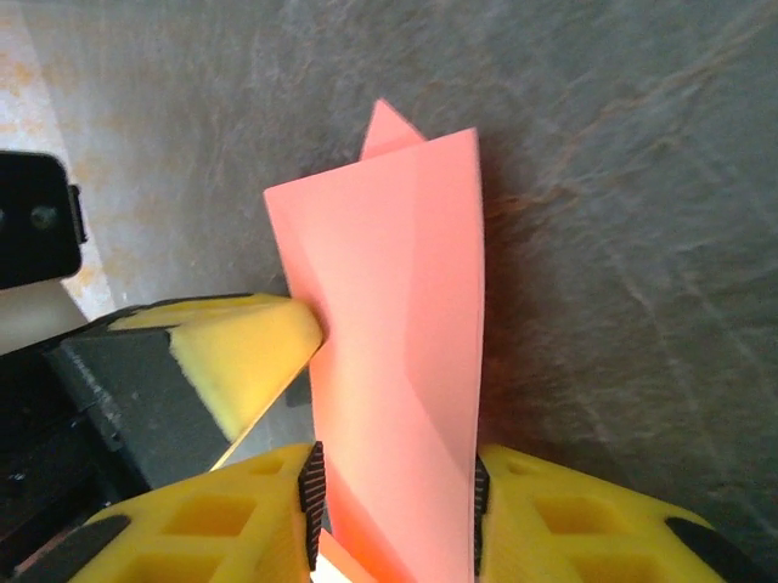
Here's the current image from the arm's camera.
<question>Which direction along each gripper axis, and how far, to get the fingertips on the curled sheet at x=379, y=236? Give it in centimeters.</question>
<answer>Left by 0 centimeters, then up by 3 centimeters, then forward by 4 centimeters.</answer>
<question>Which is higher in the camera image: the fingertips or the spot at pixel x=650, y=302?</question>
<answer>The spot at pixel x=650, y=302.</answer>
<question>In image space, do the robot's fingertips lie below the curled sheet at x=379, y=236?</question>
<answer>Yes.</answer>
